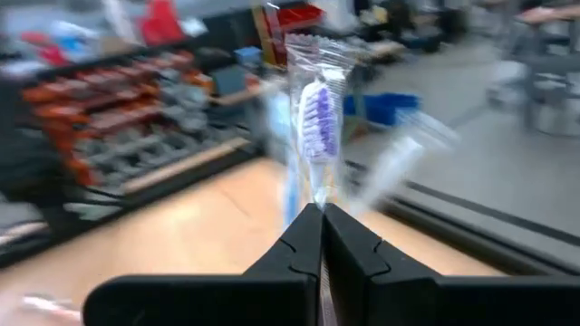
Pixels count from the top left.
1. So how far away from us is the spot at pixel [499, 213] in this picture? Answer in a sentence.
From where the picture was taken, the spot at pixel [499, 213] is about 1.44 m away.
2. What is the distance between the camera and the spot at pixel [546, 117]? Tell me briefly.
The spot at pixel [546, 117] sits 2.25 m from the camera.
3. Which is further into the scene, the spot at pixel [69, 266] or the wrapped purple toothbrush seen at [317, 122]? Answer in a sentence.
Out of the spot at pixel [69, 266] and the wrapped purple toothbrush seen at [317, 122], the one further from the camera is the spot at pixel [69, 266].
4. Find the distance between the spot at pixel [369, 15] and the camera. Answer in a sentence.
The distance from the camera to the spot at pixel [369, 15] is 4.13 m.
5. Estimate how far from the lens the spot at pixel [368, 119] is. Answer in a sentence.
The camera is separated from the spot at pixel [368, 119] by 3.02 m.
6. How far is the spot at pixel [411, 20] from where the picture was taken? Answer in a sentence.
The range from the camera to the spot at pixel [411, 20] is 4.47 m.
